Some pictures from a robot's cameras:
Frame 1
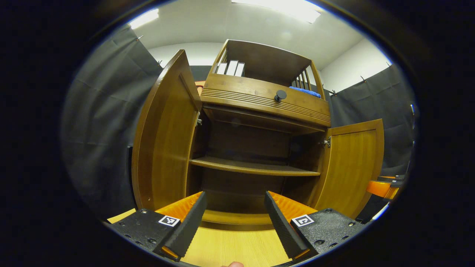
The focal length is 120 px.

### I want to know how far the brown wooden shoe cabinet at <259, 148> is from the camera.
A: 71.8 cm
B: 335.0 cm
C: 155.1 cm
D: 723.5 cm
A

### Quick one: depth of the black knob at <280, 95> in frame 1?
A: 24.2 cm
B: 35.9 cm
B

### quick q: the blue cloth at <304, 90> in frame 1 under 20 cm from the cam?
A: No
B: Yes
A

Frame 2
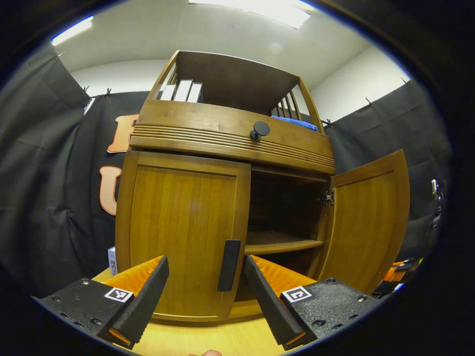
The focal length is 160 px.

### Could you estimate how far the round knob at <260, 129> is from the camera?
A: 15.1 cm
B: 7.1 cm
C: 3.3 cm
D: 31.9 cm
D

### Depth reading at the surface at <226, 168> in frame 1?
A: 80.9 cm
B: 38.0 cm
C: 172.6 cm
B

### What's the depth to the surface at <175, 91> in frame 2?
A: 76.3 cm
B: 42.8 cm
B

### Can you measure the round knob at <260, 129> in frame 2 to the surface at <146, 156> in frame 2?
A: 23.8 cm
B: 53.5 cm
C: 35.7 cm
A

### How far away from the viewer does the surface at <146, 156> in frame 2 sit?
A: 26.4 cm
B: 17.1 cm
A

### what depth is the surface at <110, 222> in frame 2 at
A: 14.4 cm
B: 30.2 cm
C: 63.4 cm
C

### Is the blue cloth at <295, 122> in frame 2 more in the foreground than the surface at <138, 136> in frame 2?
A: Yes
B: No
B

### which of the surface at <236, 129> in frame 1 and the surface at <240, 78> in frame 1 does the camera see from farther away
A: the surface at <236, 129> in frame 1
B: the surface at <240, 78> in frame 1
A

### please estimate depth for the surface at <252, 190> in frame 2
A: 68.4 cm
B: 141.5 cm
A

